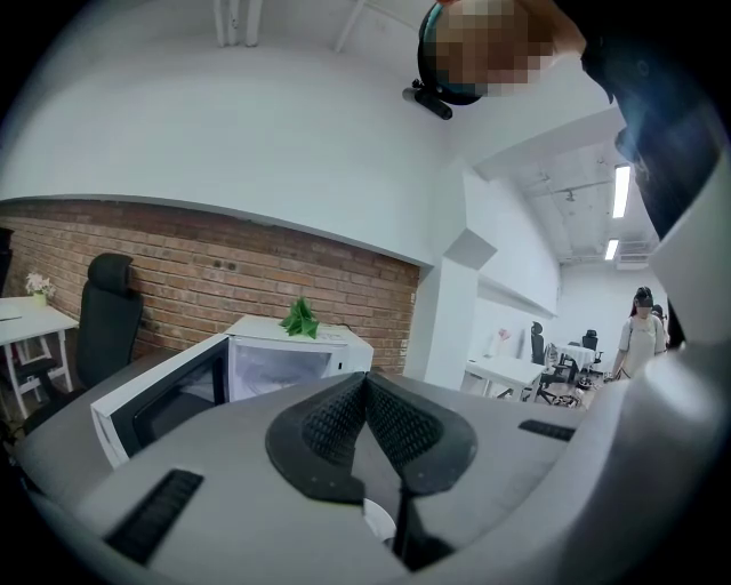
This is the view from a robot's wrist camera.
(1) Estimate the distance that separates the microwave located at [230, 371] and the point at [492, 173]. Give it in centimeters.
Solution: 173.0 cm.
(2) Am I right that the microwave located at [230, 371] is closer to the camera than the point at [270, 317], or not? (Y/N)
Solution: Y.
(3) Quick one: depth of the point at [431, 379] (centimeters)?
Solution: 93.8 cm.
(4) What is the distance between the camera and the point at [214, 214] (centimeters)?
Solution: 61.2 cm.
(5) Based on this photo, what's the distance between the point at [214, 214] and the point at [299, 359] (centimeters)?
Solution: 78.4 cm.
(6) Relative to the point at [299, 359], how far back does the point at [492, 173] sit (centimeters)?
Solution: 22.4 cm.
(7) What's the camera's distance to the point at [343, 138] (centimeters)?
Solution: 74.6 cm.
